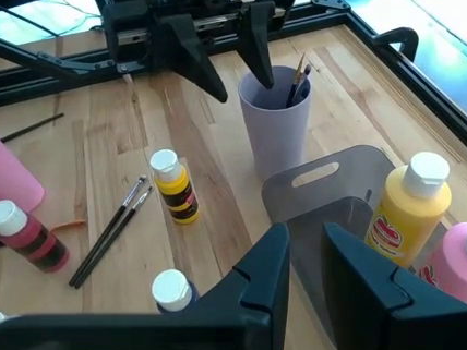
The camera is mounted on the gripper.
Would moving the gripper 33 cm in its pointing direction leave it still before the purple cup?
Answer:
No
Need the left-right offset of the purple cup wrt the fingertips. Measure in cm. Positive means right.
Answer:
-1.0
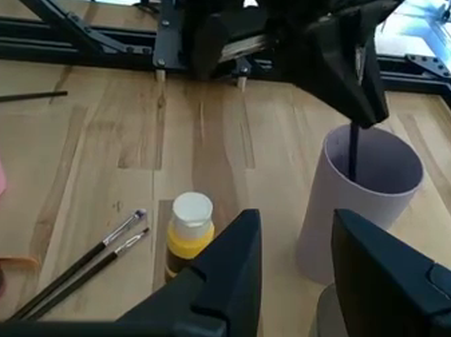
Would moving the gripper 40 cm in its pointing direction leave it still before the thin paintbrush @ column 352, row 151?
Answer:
No
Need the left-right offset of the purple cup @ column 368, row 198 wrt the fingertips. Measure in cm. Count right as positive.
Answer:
+6.1
